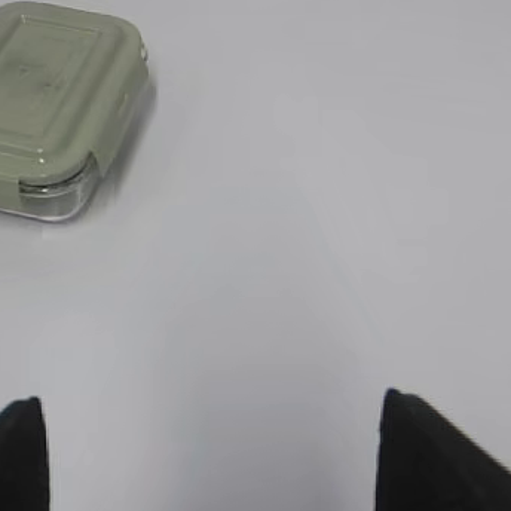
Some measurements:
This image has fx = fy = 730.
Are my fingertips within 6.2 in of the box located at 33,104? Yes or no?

No

